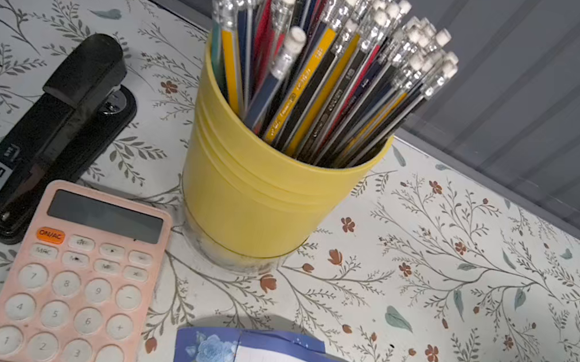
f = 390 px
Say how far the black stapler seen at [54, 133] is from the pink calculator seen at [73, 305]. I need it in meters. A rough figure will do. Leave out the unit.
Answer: 0.11
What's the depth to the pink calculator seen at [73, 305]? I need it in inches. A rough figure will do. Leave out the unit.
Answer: 10
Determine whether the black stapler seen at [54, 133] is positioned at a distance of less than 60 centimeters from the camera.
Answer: Yes
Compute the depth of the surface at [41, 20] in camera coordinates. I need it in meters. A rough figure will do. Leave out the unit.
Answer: 0.37
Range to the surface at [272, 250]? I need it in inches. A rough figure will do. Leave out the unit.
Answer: 11
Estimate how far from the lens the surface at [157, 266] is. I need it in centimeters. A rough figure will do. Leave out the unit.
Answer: 28
